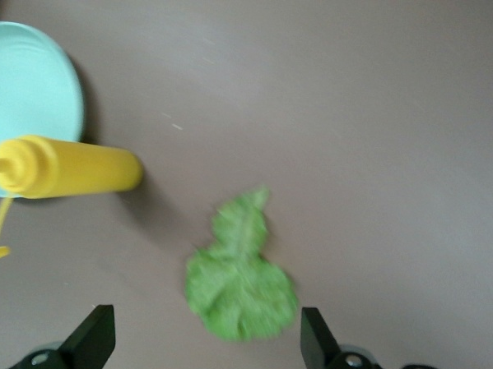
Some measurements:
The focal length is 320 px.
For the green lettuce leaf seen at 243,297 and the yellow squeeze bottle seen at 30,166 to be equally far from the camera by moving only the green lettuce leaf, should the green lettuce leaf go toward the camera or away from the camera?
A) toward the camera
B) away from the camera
A
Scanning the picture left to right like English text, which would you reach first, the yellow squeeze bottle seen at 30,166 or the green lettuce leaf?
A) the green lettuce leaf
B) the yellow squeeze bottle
B
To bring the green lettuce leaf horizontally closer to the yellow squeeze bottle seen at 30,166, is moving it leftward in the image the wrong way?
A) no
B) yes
A
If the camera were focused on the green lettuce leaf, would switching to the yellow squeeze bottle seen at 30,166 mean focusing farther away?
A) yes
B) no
B
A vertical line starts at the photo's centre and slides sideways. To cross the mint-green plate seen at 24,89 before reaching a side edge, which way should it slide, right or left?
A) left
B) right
A
